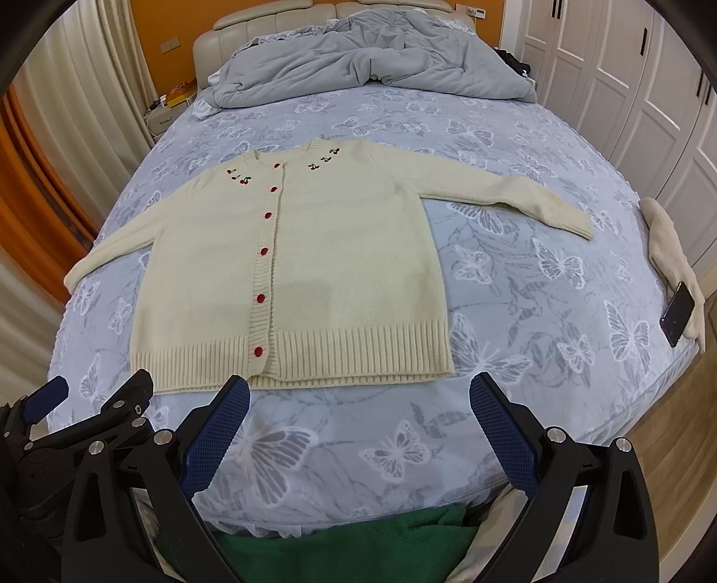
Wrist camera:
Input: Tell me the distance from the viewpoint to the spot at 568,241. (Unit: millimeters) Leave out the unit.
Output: 417
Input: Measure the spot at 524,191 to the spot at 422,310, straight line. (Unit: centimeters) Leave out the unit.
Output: 35.7
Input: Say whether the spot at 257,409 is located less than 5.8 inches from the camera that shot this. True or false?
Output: False
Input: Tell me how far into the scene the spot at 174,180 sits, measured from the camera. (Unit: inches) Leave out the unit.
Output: 22.3
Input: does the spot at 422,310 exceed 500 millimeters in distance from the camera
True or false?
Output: False
